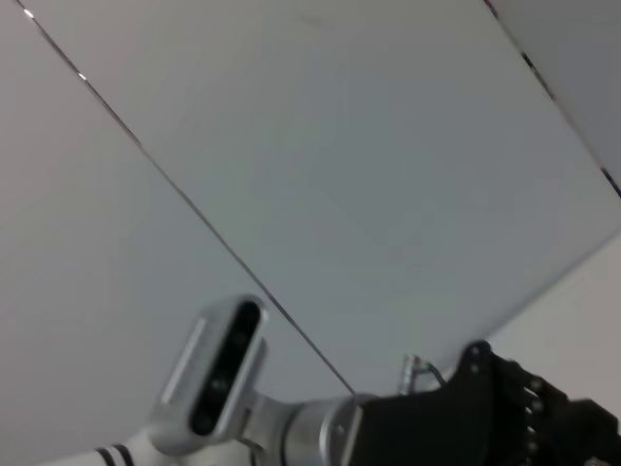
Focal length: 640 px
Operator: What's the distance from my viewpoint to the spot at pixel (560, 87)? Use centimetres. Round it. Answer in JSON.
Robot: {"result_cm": 73}
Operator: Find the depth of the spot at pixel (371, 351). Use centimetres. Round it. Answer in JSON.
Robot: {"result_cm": 77}
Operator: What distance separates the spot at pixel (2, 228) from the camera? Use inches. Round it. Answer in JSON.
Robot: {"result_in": 27}
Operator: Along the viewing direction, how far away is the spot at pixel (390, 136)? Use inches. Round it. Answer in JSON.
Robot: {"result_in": 29}
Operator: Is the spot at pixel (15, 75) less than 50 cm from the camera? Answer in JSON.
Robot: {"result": false}
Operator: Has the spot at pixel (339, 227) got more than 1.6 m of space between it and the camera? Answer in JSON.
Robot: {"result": false}
